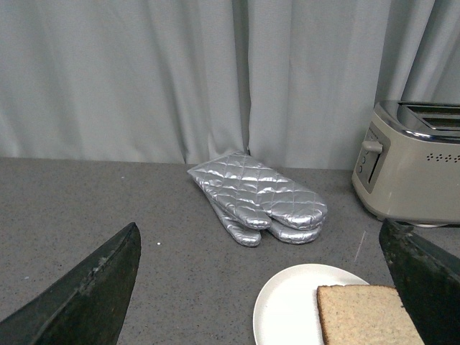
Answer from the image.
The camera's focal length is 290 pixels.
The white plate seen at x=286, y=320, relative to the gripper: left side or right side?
Right.
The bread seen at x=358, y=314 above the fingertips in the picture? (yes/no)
No.
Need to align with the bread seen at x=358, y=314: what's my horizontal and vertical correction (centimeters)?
Right: 15.3 cm, then down: 26.4 cm.
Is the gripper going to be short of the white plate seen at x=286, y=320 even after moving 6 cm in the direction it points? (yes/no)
Yes.
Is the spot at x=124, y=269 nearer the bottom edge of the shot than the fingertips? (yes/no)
Yes.
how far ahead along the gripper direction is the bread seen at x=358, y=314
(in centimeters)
Approx. 14.5 cm.
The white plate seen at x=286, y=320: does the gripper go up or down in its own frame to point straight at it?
Down.
